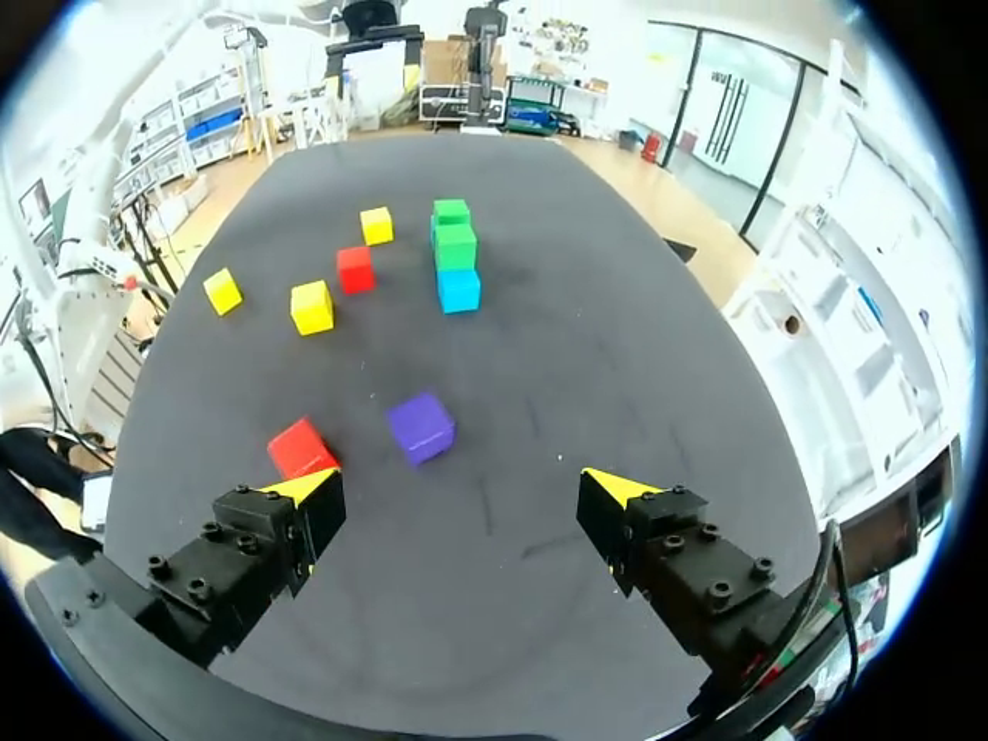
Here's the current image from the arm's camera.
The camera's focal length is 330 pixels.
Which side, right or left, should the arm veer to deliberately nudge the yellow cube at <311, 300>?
Left.
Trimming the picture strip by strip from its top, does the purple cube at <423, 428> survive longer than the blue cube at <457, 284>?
Yes.
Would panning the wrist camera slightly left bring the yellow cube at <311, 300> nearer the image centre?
Yes.
